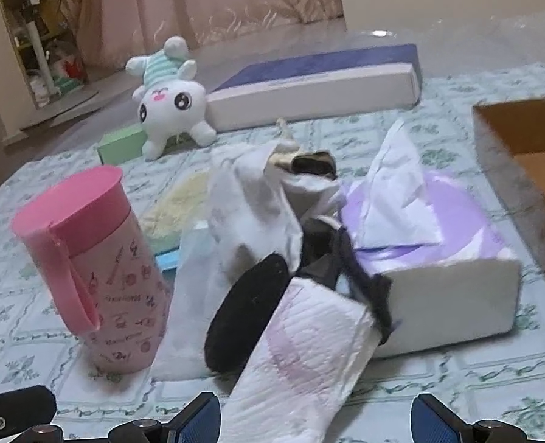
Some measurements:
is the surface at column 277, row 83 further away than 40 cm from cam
yes
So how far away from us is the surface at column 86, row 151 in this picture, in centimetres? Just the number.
90.3
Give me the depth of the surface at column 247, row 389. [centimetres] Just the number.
22.2
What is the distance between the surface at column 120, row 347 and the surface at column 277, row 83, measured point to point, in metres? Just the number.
0.530
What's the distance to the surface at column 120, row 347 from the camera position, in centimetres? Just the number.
31.4
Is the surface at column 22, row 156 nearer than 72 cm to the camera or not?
no
